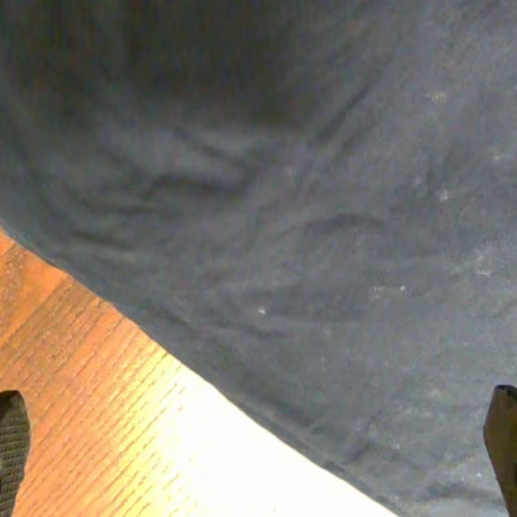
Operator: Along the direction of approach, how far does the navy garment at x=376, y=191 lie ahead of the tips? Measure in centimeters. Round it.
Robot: 10
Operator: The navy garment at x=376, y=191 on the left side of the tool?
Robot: no
